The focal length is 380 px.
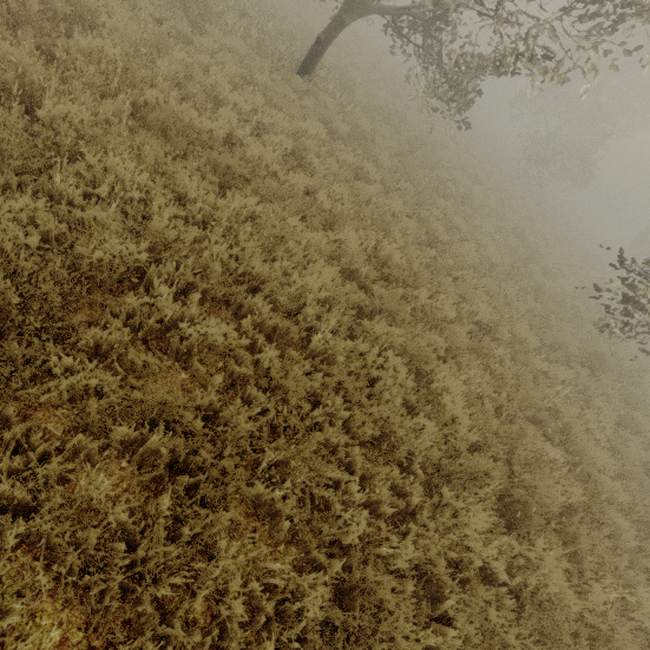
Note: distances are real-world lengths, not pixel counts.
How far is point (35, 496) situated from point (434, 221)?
9998 millimetres

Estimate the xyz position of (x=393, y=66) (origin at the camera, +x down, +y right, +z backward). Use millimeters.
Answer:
(-19523, 5116, -27984)

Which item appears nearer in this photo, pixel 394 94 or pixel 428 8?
pixel 428 8

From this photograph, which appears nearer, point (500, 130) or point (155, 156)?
point (155, 156)

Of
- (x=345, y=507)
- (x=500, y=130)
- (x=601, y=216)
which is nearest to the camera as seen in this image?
(x=345, y=507)

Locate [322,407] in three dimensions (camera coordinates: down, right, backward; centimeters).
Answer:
(93, -4, -432)

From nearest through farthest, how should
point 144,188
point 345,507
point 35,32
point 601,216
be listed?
1. point 345,507
2. point 144,188
3. point 35,32
4. point 601,216

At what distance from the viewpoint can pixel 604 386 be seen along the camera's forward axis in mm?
9956

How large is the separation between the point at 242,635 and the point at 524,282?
1144 centimetres

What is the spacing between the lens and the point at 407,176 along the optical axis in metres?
11.6

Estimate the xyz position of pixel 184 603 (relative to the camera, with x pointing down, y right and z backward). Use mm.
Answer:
(1926, -979, -2654)

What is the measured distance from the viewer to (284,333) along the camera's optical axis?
4423 mm

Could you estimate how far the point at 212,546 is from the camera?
2853 mm

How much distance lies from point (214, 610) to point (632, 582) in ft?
19.2

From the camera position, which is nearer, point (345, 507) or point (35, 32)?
point (345, 507)

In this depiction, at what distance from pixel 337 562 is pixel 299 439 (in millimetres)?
1030

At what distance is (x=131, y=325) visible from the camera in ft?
11.5

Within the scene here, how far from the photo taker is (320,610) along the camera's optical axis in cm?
290

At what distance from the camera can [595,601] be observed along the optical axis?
192 inches

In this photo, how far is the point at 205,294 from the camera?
4315 mm

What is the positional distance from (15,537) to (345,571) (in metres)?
2.47

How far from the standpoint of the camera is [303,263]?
5473mm

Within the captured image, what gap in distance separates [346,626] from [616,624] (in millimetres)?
3587
